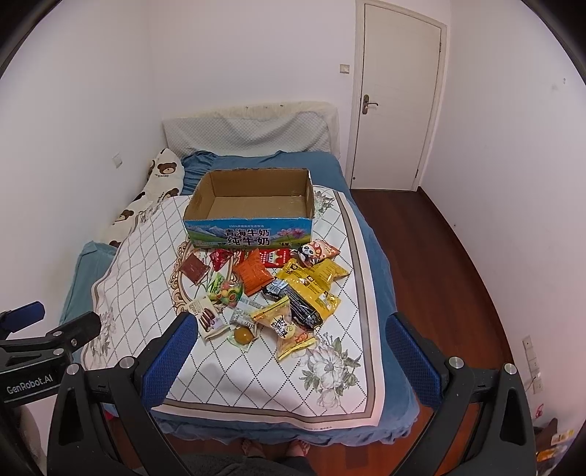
In a top-bottom mirrored copy of this photo, which side shows the bear-print pillow at (158, 179), right or left?
A: left B: right
A
Should someone behind the camera, looking the same way, grab the white patterned cloth at (147, 249) with their left or right hand if they want to reach across their body?
A: right B: left
A
